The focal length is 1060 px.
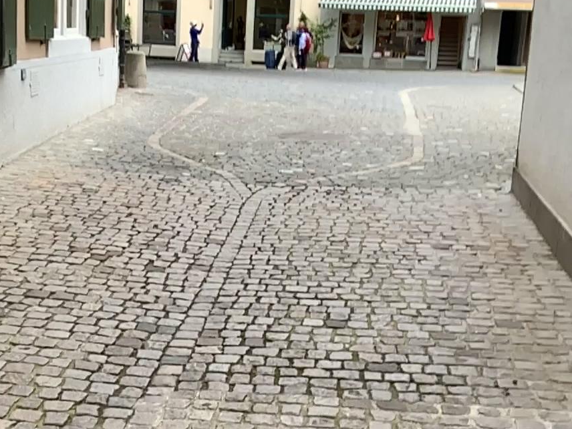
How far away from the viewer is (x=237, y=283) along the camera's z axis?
4.93 meters

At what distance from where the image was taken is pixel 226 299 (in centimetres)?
469

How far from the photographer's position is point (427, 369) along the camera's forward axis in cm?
393

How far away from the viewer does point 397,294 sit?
15.9 ft

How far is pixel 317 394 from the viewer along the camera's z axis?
3638 mm

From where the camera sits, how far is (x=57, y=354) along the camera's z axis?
153 inches
